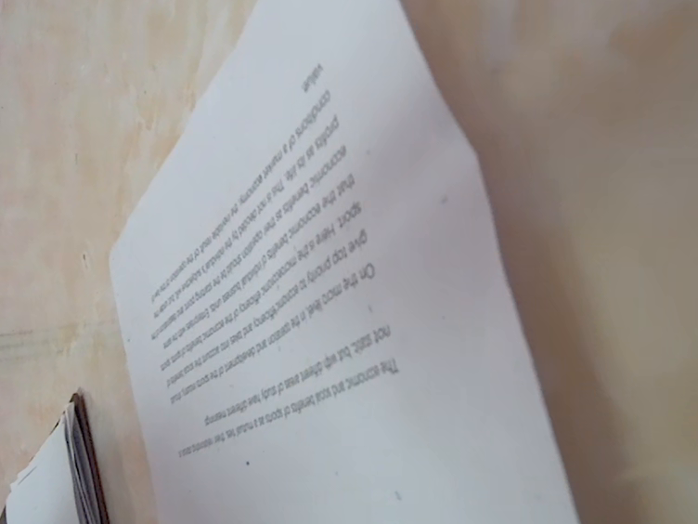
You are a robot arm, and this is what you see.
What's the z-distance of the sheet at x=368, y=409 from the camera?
Approx. 14.4 centimetres.

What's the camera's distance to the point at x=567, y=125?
Approx. 10.2 centimetres.

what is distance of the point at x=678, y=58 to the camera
Approx. 8.9 centimetres.

